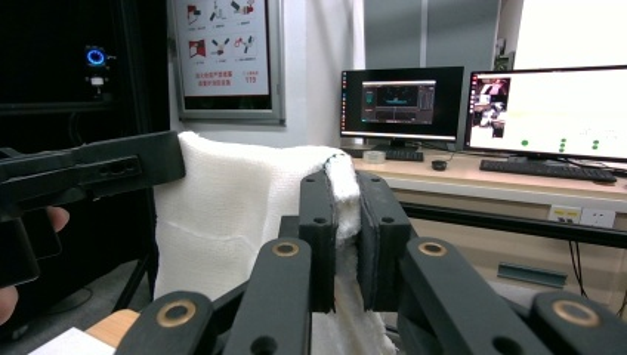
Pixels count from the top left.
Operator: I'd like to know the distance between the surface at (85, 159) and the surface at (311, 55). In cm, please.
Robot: ~138.0 cm
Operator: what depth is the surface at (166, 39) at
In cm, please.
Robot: ~137.8 cm
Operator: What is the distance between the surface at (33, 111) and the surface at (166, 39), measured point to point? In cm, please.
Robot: ~57.0 cm
